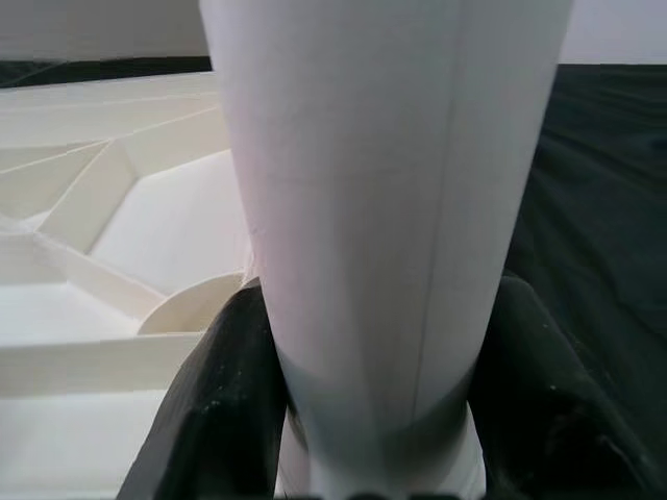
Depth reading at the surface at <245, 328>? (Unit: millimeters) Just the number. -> 67
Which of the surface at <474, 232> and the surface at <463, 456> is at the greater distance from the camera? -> surface at <463, 456>
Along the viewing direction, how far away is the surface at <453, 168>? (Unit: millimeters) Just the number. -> 48
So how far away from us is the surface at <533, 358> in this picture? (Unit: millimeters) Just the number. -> 61
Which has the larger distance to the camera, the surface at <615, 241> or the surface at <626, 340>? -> surface at <615, 241>
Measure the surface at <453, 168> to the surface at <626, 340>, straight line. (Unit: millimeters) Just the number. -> 253
